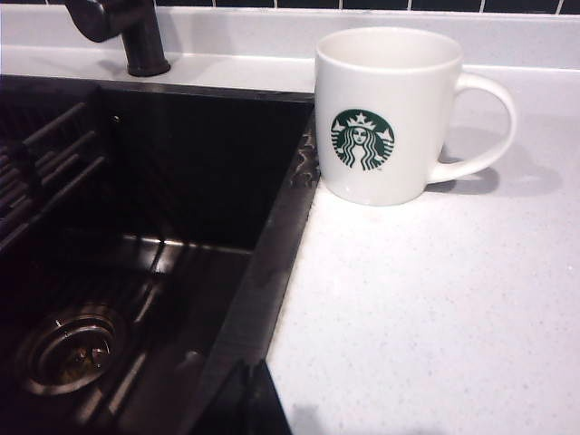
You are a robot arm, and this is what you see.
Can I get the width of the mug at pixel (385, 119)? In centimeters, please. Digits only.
11.4
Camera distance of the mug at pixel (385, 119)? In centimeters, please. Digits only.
23.0
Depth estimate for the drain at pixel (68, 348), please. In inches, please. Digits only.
17.8
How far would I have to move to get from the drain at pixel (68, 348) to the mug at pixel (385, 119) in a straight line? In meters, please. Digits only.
0.420
